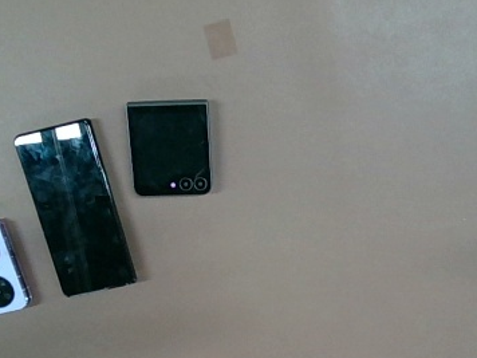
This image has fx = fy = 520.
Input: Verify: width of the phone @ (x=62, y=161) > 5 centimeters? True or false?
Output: true
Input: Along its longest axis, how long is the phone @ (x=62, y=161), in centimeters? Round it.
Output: 15 centimeters
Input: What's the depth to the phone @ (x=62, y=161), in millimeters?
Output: 469 millimeters
